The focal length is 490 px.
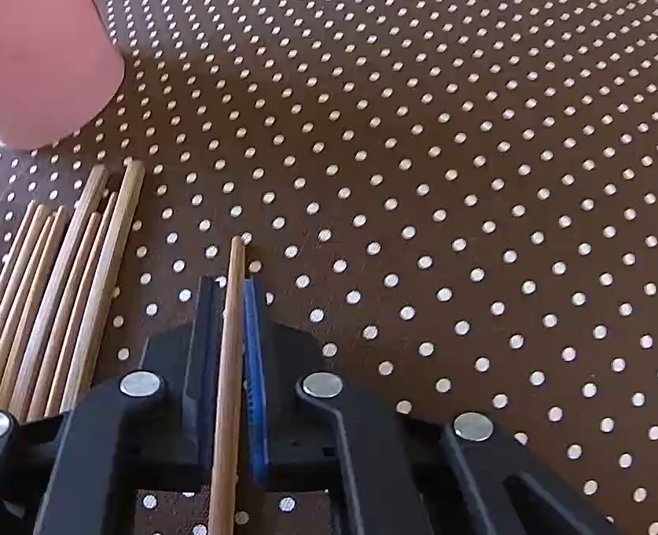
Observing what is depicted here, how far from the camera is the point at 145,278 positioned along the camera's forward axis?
0.16 meters

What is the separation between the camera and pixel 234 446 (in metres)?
0.12

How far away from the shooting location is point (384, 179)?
0.548 ft

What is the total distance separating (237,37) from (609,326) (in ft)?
0.69

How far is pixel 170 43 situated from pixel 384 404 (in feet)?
0.73

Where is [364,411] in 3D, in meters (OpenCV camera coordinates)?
(0.007, 0.025, 0.083)

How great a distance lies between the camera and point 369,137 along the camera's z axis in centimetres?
17.7

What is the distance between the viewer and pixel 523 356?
130 millimetres

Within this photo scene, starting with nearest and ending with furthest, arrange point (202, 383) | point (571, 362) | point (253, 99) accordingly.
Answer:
point (202, 383), point (571, 362), point (253, 99)

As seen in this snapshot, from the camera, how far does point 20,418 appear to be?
0.13 metres

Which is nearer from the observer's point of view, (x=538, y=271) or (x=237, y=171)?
(x=538, y=271)

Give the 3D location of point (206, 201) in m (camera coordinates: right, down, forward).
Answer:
(-0.044, -0.024, 0.171)

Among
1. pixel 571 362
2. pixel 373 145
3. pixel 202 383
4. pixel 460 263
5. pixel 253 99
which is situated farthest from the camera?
pixel 253 99

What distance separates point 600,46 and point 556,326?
0.14 metres

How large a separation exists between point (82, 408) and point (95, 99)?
0.590 feet

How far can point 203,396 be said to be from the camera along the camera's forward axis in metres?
0.08

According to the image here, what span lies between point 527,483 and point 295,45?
0.20m

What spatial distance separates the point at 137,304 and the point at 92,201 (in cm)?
5.2

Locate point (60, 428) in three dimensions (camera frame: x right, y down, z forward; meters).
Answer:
(-0.046, 0.032, 0.075)

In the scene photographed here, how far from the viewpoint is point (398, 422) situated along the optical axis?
8.2 centimetres

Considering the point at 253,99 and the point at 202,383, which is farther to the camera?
the point at 253,99

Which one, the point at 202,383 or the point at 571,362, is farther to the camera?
the point at 571,362

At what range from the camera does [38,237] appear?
0.17m
